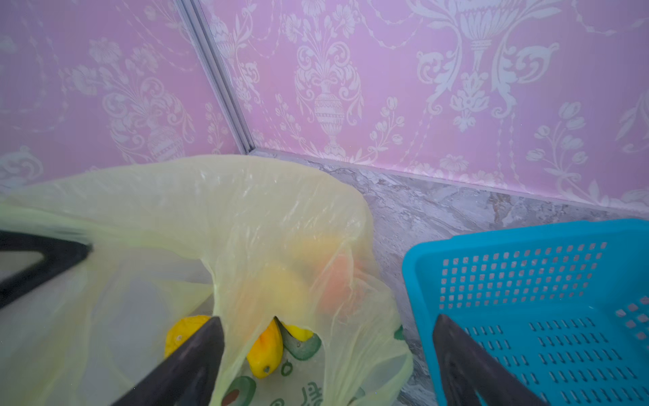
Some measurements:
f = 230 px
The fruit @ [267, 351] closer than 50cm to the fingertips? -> yes
